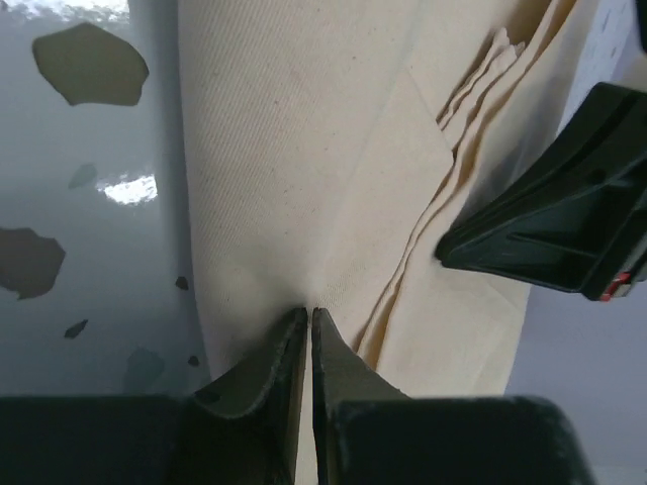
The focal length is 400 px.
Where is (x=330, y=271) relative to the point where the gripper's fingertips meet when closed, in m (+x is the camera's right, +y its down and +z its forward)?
(0.008, -0.015, -0.002)

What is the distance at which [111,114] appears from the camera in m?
0.08

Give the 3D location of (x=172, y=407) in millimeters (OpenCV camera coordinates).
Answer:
(-13, 14, 33)

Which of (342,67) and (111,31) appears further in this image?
(342,67)

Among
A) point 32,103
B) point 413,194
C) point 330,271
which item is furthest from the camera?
point 413,194

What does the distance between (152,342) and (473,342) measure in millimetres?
212

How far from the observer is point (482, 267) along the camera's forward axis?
209mm

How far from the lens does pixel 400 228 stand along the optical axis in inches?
6.73

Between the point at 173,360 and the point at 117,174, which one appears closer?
the point at 117,174

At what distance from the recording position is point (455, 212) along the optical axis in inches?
8.01

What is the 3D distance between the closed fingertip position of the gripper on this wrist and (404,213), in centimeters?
6.0

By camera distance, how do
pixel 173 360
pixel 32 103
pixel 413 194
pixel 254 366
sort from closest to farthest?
pixel 32 103 → pixel 254 366 → pixel 173 360 → pixel 413 194

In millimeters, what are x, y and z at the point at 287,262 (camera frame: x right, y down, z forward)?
(-13, 5, 121)

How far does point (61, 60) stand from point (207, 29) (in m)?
0.03

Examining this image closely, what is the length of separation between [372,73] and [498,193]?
0.15m

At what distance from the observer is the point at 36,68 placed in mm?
65

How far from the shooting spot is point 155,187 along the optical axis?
3.51 inches

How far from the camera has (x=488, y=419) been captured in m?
0.03

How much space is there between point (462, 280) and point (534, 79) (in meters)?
0.12

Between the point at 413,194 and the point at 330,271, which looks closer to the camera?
the point at 330,271

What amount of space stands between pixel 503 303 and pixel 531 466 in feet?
0.89

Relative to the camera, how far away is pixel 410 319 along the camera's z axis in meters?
0.20

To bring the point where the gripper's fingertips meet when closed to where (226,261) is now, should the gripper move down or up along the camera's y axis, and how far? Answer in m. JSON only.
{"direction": "up", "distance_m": 0.020}

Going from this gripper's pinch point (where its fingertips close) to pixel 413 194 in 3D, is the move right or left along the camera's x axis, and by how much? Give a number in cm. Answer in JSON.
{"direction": "right", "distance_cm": 4.4}

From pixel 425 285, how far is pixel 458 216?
4.1 centimetres

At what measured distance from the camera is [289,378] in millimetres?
82

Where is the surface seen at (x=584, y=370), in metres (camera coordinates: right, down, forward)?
(0.493, 0.241, 0.754)
